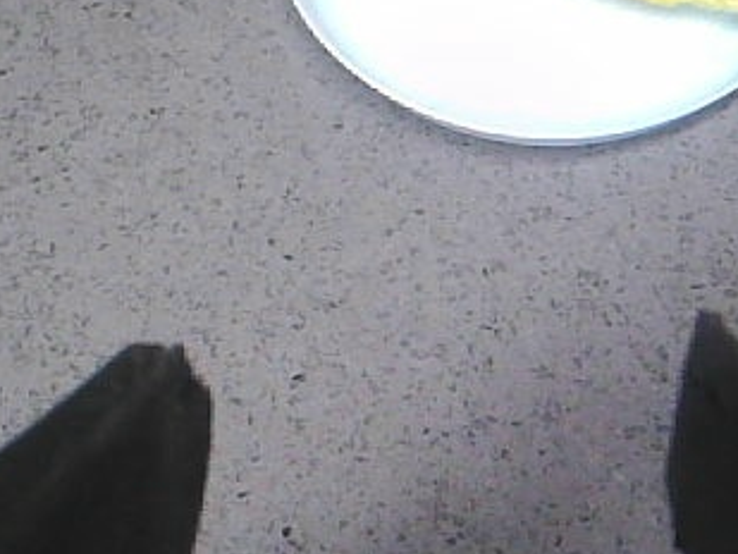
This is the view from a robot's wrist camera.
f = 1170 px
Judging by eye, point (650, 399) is 0.323 m from the camera.
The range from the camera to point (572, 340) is 0.331 m.
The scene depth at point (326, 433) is 0.328 m.
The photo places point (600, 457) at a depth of 0.319 m.
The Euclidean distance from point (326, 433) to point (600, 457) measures 0.075 m.
